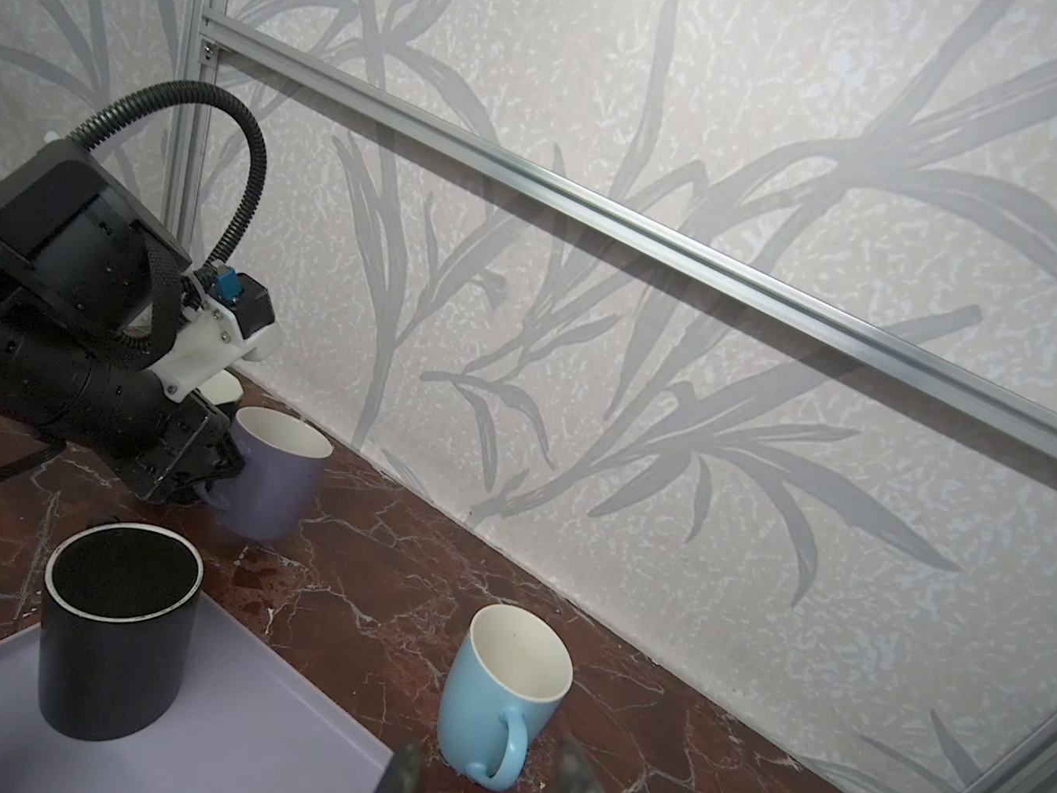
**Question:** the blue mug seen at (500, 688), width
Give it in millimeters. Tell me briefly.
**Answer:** Looks like 75 mm.

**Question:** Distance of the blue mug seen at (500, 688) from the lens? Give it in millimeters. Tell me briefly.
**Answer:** 355 mm.

